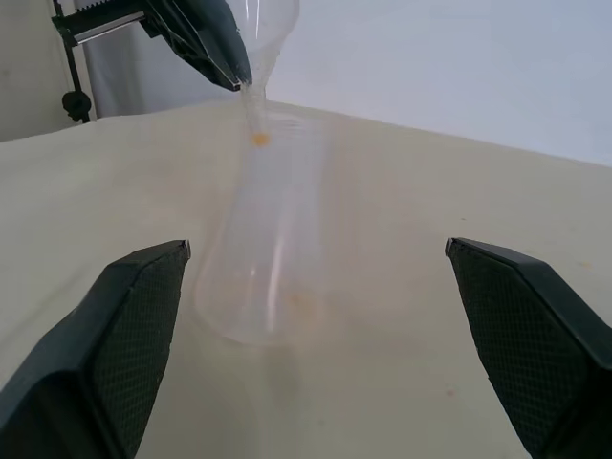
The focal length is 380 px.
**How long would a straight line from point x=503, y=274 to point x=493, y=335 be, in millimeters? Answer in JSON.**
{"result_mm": 13}

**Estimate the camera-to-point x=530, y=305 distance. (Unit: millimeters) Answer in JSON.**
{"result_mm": 67}

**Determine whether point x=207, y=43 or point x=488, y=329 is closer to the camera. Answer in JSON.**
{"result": "point x=488, y=329"}

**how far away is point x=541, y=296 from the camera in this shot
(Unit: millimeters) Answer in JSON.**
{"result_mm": 66}

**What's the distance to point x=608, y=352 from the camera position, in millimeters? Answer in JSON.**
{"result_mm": 56}

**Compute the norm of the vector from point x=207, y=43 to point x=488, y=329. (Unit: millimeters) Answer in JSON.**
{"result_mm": 156}

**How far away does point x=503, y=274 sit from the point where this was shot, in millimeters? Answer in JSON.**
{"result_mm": 75}

